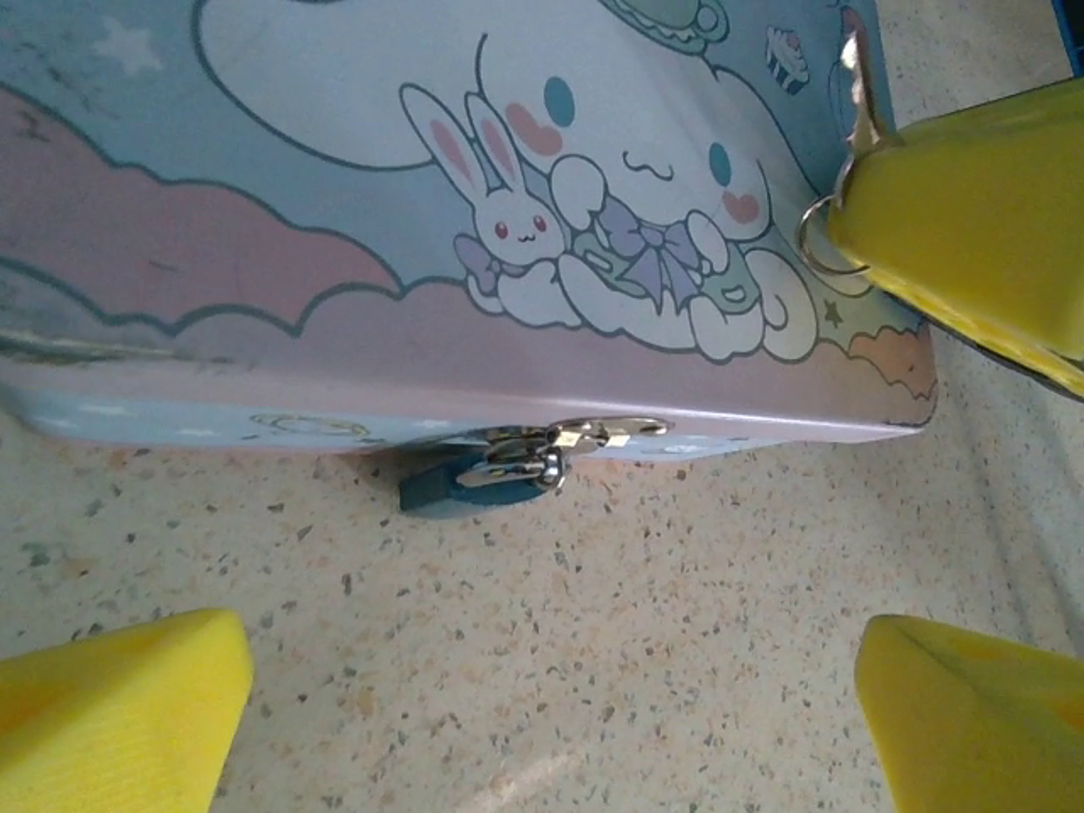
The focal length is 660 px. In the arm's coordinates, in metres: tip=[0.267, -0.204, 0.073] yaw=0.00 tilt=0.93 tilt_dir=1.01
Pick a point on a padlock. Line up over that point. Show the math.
Padlock: pixel (454, 485)
Spot straight below the gripper: (386, 626)
Offset right in the picture ≈ 0.002 m
Offset up in the picture ≈ 0.028 m
Picture right, in the arm's axes = (cos(yaw), sin(yaw)) = (cos(0.00), sin(0.00)) = (1.000, 0.000)
Picture up, in the arm's axes = (-sin(yaw), cos(yaw)) = (0.000, 1.000)
Move = offset right * picture right + offset up * picture up = 0.002 * (1.000, 0.000) + 0.028 * (0.000, 1.000) = (0.002, 0.028) m
Target = tip + move = (0.267, -0.204) + (0.002, 0.028) = (0.269, -0.176) m
Distance to move = sqrt(0.002^2 + 0.028^2) = 0.028 m
Lined up already (within 0.02 m)? 0.028 >= 0.02, so no
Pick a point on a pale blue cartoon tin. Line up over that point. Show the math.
Pale blue cartoon tin: pixel (425, 222)
Spot straight below the gripper: (386, 626)
Offset right in the picture ≈ -0.028 m (measured parallel to the ground, though from here the point appears right of the landing spot)
Offset up in the picture ≈ 0.052 m
Picture right, in the arm's axes = (cos(yaw), sin(yaw)) = (cos(0.00), sin(0.00)) = (1.000, 0.000)
Picture up, in the arm's axes = (-sin(yaw), cos(yaw)) = (0.000, 1.000)
Move = offset right * picture right + offset up * picture up = -0.028 * (1.000, 0.000) + 0.052 * (0.000, 1.000) = (-0.028, 0.052) m
Target = tip + move = (0.267, -0.204) + (-0.028, 0.052) = (0.239, -0.152) m
Distance to move = sqrt((-0.028)^2 + 0.052^2) = 0.059 m
Lined up already (within 0.02 m)? 0.059 >= 0.02, so no
